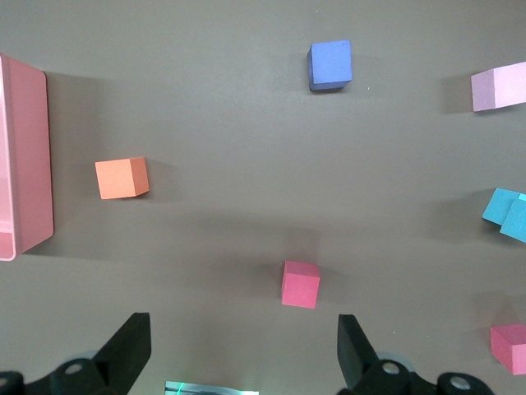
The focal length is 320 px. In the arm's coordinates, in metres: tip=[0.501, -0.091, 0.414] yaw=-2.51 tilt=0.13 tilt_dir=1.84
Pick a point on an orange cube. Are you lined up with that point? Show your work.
Orange cube: pixel (123, 177)
Where the gripper would land: (270, 186)
Error right in the picture ≈ -0.239 m
Error up in the picture ≈ 0.030 m
Picture right, in the arm's axes = (cos(yaw), sin(yaw)) = (cos(-2.51), sin(-2.51)) = (-0.807, -0.590)
Picture up, in the arm's axes = (-sin(yaw), cos(yaw)) = (0.590, -0.807)
Move = error right × picture right + error up × picture up = -0.239 × (-0.807, -0.590) + 0.030 × (0.590, -0.807) = (0.211, 0.117) m
Goal = tip + move = (0.501, -0.091) + (0.211, 0.117) = (0.712, 0.026) m
Length of the move = √(0.211² + 0.117²) = 0.241 m
Lined up (within 0.02 m)? 0.241 ≥ 0.02, so no
